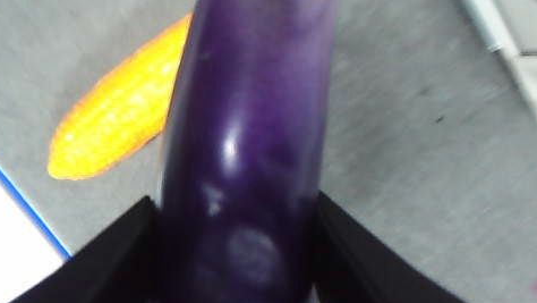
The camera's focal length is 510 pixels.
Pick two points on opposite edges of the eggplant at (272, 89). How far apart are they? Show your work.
Real span: about 3.1 cm
Endpoints: (175, 82), (328, 94)
Apparent span = sqrt((328 - 175)^2 + (94 - 82)^2) = 153 px
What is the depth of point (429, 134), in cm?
37.0
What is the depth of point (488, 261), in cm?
38.6
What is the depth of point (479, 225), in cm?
38.3
